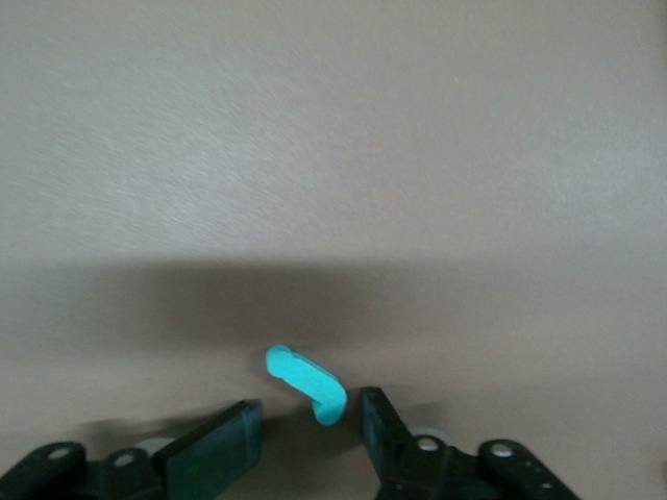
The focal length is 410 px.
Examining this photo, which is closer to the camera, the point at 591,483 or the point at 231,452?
the point at 231,452

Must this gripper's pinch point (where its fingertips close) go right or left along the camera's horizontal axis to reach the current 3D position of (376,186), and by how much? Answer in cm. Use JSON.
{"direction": "right", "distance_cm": 2.5}

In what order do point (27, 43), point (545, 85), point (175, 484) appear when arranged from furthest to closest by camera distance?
point (545, 85) > point (27, 43) > point (175, 484)

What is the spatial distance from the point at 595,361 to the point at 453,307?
2.90 inches

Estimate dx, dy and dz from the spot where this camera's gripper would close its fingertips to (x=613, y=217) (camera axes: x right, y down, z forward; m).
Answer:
(0.129, -0.078, 0.008)

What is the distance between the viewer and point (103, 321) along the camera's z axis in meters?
0.13

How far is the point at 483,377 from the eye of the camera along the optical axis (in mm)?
162

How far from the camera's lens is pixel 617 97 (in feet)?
0.56

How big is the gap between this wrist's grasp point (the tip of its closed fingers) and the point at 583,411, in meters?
0.12

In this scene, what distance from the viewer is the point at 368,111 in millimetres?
146

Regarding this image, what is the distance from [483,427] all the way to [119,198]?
160 mm

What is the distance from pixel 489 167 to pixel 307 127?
0.238ft

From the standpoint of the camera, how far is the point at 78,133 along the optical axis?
12.5 centimetres

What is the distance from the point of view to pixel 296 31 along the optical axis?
0.14m

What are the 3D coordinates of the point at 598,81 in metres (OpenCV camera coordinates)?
(0.109, -0.072, 0.167)

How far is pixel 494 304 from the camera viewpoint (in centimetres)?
16.1

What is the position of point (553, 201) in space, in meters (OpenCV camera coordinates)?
(0.089, -0.022, 0.165)

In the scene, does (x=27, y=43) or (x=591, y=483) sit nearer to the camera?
(x=27, y=43)

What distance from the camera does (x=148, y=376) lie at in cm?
13.4

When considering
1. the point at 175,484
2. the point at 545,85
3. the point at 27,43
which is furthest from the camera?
the point at 545,85

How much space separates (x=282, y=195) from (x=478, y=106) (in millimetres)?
83

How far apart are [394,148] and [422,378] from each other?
0.289 ft

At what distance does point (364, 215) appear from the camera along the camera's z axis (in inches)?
5.80

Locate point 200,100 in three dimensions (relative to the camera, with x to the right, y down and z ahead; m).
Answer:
(-0.045, -0.051, 0.133)

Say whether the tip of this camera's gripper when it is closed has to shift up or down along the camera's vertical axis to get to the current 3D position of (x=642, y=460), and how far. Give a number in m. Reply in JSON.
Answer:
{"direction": "down", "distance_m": 0.032}
